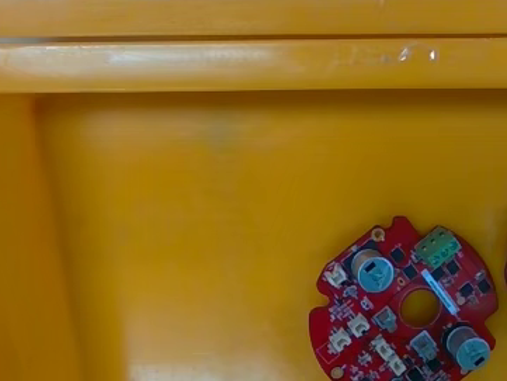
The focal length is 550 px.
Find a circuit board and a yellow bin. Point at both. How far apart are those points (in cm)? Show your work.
Circuit board: pixel (363, 335), depth ~ 25.8 cm
Yellow bin: pixel (179, 125), depth ~ 23.9 cm
Offset in the image plane ~ 12.4 cm
Depth offset = 25.8 - 23.9 = 1.9 cm
Total distance = sqrt(offset in the image plane**2 + depth offset**2) = sqrt(12.4**2 + 1.9**2) = 12.5 cm
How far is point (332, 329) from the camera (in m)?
0.256
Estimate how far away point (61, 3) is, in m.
0.164
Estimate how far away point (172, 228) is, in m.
0.254
